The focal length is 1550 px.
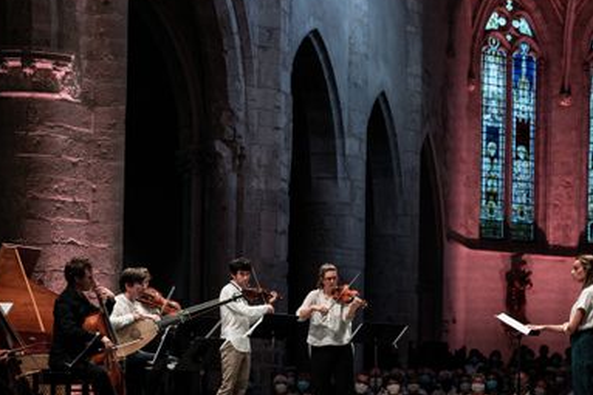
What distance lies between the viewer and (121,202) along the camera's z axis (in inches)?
574

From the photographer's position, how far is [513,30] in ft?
135

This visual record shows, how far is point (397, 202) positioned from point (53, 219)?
16882 millimetres

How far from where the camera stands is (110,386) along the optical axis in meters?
11.1

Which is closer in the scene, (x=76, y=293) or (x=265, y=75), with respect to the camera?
(x=76, y=293)

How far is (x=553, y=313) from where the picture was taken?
130 feet

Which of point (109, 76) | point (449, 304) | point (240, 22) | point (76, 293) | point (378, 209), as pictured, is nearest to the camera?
point (76, 293)

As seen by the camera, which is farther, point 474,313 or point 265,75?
point 474,313

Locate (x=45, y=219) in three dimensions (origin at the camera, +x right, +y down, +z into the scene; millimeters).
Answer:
(-2215, 191, 13790)

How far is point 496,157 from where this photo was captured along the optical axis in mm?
40475

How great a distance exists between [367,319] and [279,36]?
926cm

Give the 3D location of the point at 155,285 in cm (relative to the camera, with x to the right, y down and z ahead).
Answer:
(-228, 143, 2526)

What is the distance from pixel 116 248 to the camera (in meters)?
14.5

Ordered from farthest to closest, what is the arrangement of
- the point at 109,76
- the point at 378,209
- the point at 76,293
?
the point at 378,209
the point at 109,76
the point at 76,293

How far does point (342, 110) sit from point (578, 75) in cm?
1775

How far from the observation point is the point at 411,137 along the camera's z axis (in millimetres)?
31145

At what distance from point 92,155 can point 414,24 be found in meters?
18.1

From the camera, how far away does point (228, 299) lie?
1236 centimetres

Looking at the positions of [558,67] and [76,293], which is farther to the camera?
[558,67]

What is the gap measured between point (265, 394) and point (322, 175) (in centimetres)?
541

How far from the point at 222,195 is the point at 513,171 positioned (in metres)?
21.6

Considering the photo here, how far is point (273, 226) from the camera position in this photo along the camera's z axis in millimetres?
20954

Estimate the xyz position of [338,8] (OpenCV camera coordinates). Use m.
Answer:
(0.68, -3.07, 25.19)
